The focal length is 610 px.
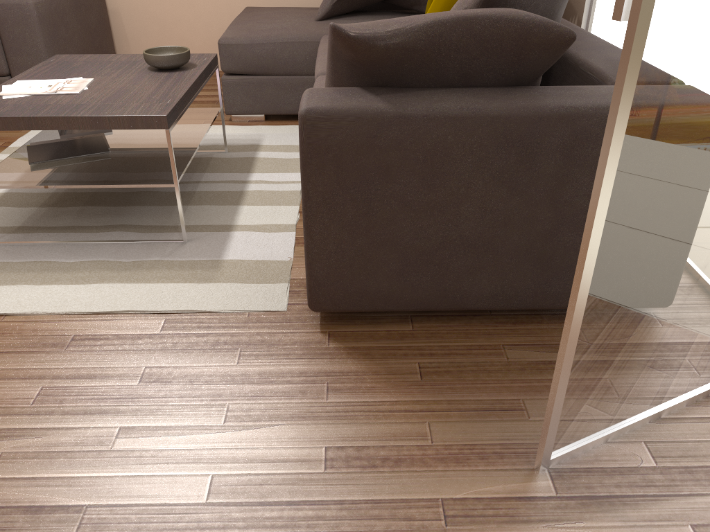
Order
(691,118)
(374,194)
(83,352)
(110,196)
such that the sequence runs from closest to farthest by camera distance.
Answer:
(691,118) < (374,194) < (83,352) < (110,196)

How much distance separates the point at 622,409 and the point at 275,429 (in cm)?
94

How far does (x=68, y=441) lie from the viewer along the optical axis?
1.66 m

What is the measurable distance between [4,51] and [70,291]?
2423 mm

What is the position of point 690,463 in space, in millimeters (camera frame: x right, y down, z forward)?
(870, 512, 1596)

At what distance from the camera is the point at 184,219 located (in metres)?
2.81

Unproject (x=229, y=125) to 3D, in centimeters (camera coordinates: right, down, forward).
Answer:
(-82, -92, 403)

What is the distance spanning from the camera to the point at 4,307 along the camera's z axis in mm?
2204

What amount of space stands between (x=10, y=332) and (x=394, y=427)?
53.3 inches

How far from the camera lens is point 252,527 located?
4.70ft

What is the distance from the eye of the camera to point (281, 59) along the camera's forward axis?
12.6 ft

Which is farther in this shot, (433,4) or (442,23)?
(433,4)

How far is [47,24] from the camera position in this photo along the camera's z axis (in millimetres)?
3866

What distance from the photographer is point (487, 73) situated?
187 centimetres

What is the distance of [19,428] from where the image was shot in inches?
67.2

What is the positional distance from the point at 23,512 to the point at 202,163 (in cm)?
226

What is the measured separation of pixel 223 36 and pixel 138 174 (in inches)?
64.6

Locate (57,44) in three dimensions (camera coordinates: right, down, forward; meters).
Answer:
(-1.93, -1.44, 3.99)

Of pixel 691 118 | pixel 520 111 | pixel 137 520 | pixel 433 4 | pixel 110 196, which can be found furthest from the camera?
pixel 110 196

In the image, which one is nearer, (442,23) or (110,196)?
(442,23)

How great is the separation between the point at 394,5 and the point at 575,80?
2.75 m

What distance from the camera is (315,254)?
196 centimetres
